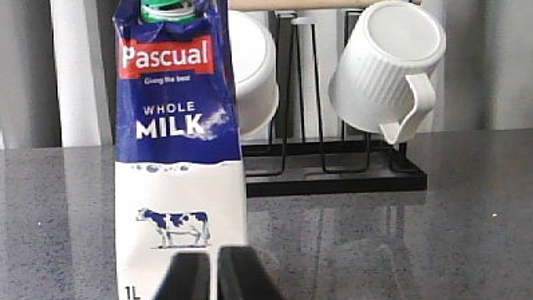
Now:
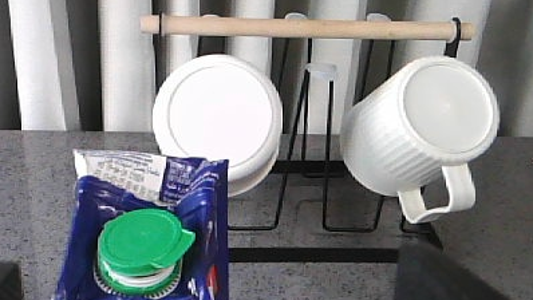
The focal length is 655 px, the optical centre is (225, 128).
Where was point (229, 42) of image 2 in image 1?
hidden
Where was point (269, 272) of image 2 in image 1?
[279, 200]
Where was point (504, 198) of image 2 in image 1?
[482, 158]
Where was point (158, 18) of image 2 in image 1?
out of view
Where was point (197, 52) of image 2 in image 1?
hidden
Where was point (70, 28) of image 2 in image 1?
[103, 53]
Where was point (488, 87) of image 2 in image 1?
[435, 18]
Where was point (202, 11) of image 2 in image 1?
hidden
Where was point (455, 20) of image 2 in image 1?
out of view
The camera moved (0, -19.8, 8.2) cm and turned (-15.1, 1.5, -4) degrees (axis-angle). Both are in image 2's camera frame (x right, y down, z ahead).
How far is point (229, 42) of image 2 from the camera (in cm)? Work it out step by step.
Match in image 1: hidden, so can't triangulate
Estimated depth ~ 59.5 cm
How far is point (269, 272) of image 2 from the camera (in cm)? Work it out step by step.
Match in image 1: (279, 200)
Lens distortion: small
With the camera's turn undone = (279, 200) rotated by (15.1, -1.5, 4) degrees = (263, 29)
Disparity in y = 29 - 272 = -243 px
Pixels from centre = 29 - 128 = -99 px
Depth = (focal length * move down - pixels from centre * move ahead) / disparity = (655 * (-19.8) - (-99) * 8.2) / (-243) = (-12969 - (-811.8)) / (-243) = -12157.2 / (-243) = 50.0 cm
